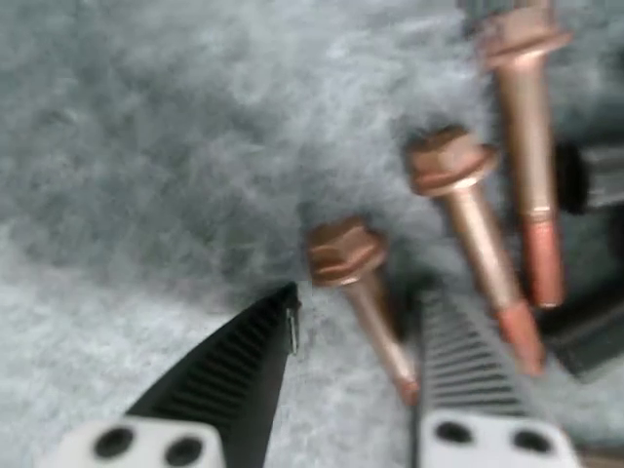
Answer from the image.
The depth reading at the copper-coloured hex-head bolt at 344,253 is 10.6 centimeters.
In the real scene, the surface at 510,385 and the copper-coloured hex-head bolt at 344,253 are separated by 4.4 centimeters, point to point.
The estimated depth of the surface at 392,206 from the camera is 11.0 centimeters.
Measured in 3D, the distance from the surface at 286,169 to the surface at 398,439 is 8.9 centimeters.
